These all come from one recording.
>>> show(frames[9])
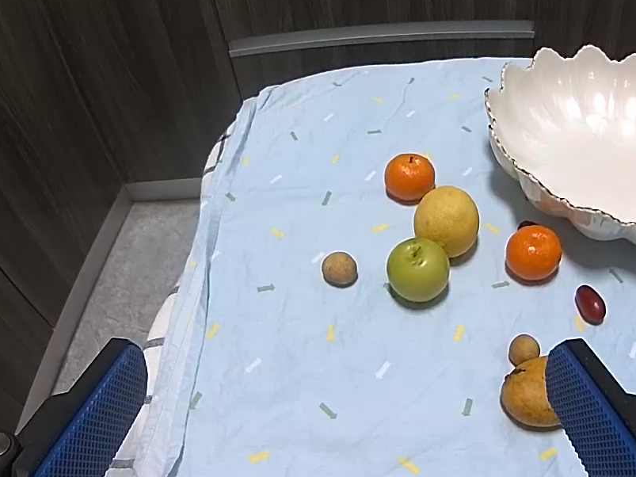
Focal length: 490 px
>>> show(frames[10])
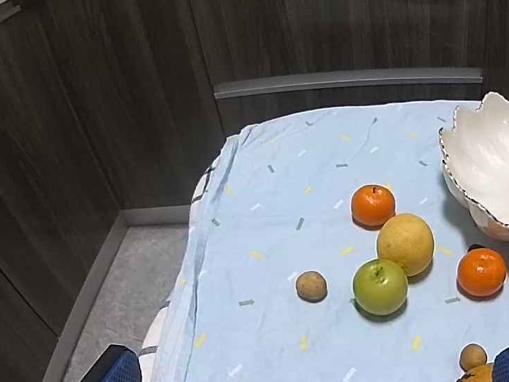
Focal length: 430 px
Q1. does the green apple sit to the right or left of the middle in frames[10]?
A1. Right.

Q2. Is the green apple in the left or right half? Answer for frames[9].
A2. Right.

